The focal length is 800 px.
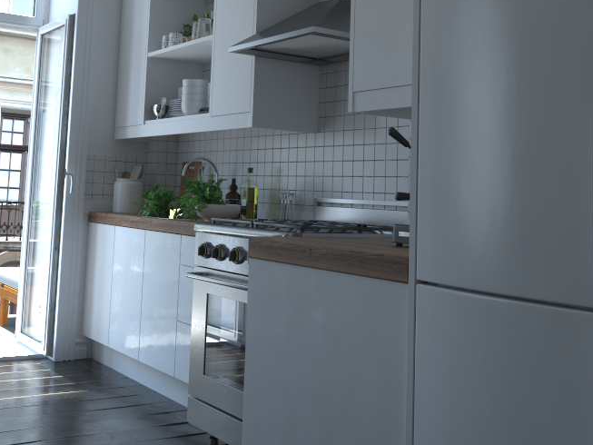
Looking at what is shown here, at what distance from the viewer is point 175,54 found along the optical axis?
4477 millimetres

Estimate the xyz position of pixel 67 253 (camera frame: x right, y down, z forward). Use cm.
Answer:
(-137, 19, 478)

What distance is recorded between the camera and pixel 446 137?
2.05m

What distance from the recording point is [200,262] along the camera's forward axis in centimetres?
345

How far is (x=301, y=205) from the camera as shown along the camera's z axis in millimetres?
3972

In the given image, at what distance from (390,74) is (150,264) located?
1959mm

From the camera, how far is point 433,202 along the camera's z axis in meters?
2.09

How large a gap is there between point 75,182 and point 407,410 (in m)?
3.13

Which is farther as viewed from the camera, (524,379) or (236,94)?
(236,94)

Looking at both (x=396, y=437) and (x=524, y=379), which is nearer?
(x=524, y=379)

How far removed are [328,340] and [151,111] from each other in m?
2.54

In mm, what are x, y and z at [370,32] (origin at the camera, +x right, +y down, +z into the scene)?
(264, -667, 2778)

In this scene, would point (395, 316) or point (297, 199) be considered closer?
point (395, 316)

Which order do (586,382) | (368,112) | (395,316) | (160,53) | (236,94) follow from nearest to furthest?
(586,382) < (395,316) < (368,112) < (236,94) < (160,53)

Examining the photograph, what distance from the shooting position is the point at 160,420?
3.71m

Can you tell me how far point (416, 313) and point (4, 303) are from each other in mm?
4424

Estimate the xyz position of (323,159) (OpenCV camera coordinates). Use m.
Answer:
(0.13, -0.30, 3.84)

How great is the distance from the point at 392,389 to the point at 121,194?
2.93 metres

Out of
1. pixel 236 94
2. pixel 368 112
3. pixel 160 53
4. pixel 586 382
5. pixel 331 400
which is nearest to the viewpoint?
pixel 586 382

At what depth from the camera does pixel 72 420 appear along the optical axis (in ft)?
11.9

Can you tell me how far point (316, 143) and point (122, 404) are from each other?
1.56 m

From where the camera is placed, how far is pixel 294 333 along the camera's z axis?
2.60 m

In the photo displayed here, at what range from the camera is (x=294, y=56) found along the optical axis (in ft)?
12.3
